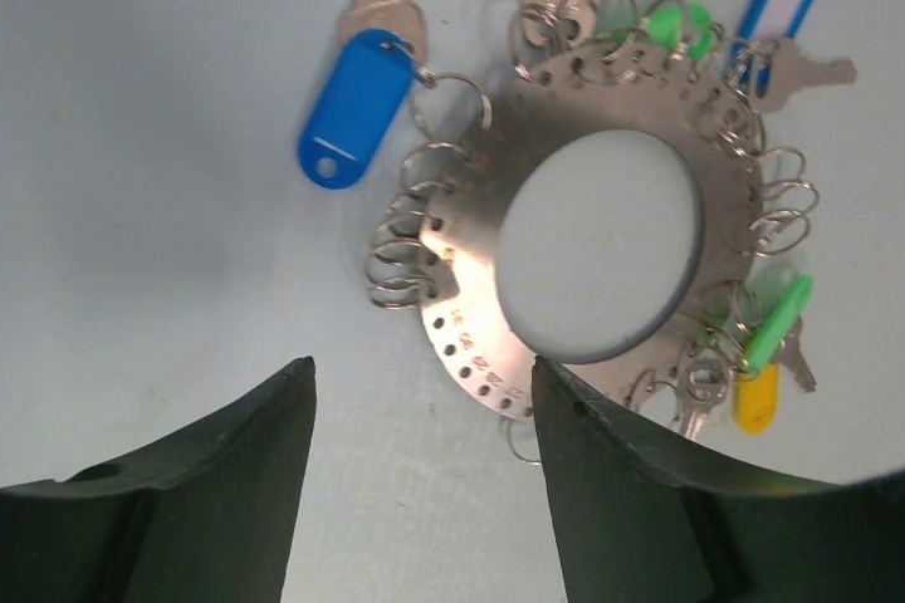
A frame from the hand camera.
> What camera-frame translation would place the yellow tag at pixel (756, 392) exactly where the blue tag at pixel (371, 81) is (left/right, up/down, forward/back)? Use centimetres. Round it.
left by 16 centimeters, up by 10 centimeters, back by 8 centimeters
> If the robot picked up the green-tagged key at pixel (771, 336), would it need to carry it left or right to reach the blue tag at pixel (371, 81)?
left
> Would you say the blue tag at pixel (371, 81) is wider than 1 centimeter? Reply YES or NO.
YES
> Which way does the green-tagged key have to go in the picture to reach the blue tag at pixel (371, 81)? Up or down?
up
